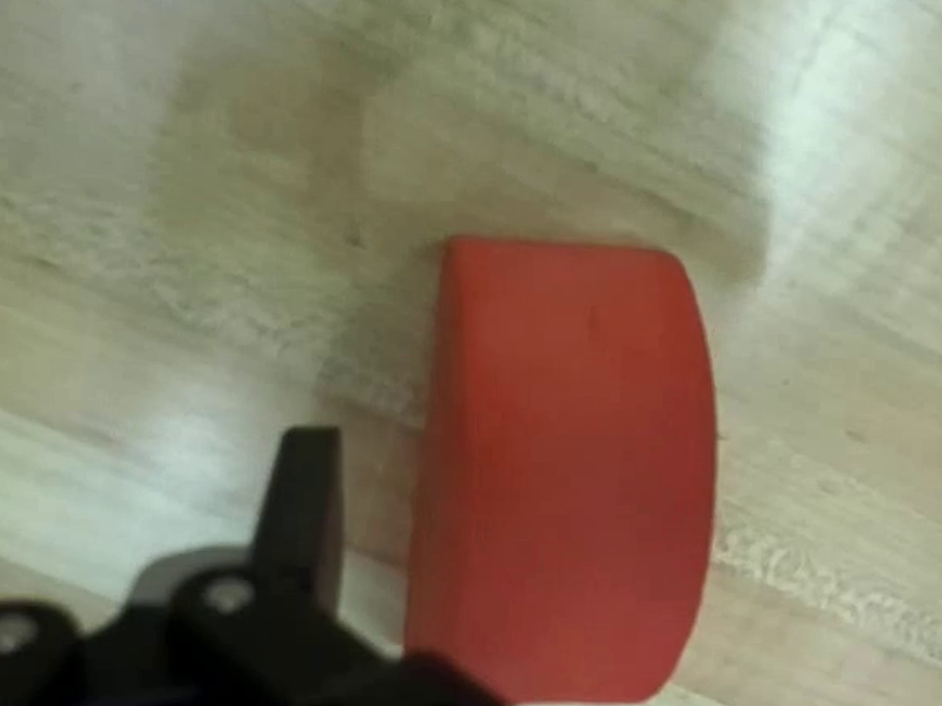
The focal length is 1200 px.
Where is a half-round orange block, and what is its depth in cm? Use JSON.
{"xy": [565, 481], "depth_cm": 15.4}
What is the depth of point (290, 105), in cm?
17.5
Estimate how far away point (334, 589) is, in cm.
13.5
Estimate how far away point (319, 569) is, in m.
0.125
